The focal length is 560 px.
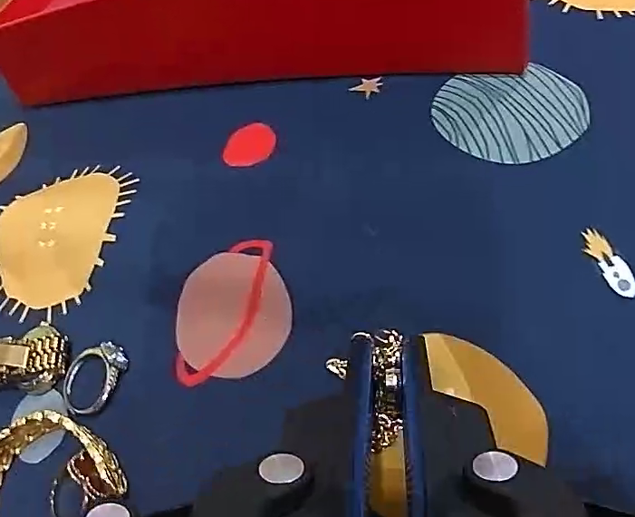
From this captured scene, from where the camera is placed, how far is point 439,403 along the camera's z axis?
9.8 cm

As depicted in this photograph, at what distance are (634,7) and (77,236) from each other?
0.738ft

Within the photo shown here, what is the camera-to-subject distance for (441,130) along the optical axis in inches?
6.51

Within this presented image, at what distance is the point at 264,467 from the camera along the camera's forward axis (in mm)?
82

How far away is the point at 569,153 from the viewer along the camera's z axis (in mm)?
147

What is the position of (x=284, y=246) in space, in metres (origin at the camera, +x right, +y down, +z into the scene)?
(-0.009, -0.003, 0.158)

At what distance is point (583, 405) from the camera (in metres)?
0.11

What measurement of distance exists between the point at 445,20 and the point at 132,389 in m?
0.14

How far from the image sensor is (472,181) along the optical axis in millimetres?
152

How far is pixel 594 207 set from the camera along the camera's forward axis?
13.6 cm

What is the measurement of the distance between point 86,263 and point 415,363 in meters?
0.12

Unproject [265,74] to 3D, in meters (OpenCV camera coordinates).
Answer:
(-0.020, -0.067, 0.199)

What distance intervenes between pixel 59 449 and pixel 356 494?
0.10 meters

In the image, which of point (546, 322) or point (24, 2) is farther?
point (24, 2)

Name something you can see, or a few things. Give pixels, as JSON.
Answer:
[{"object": "silver ring", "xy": [95, 378]}]

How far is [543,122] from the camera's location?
15.5 cm

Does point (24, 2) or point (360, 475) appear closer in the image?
point (360, 475)

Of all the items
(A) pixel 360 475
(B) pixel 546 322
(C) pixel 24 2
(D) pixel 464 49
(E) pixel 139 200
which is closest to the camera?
(A) pixel 360 475
